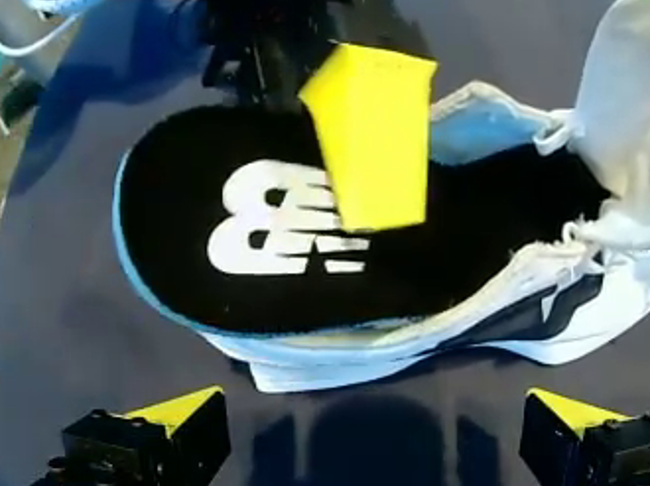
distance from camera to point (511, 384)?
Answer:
about 194 mm
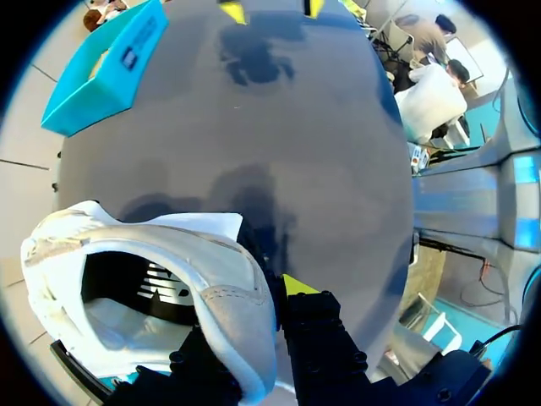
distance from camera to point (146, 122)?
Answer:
about 266 mm
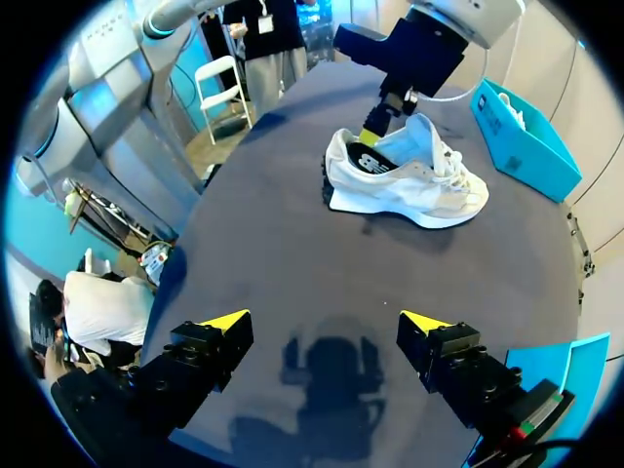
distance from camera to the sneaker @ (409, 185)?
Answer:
about 249 mm
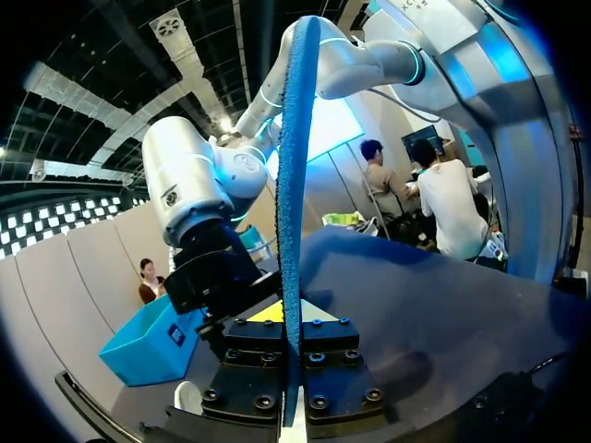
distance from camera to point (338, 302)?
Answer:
about 387 mm
